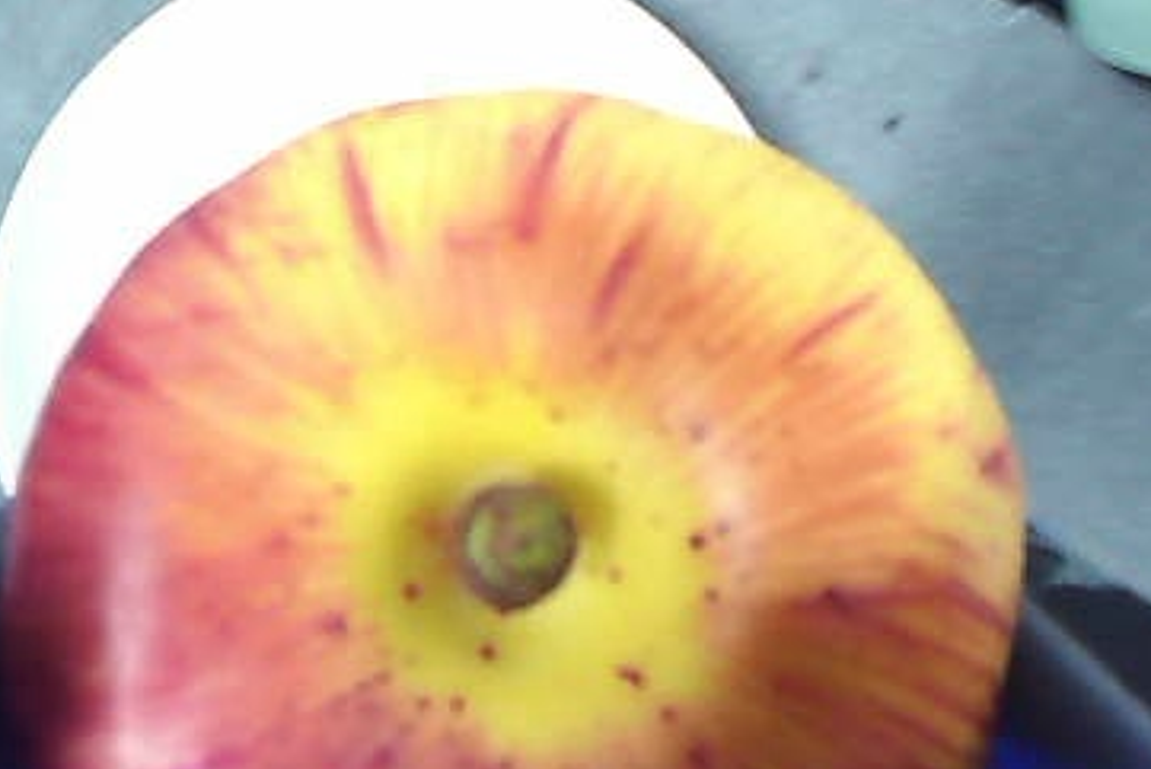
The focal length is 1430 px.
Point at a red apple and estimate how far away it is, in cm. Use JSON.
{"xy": [514, 537], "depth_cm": 8.7}
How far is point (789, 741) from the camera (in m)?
0.09
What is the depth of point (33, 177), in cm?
35.9
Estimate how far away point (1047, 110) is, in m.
0.39
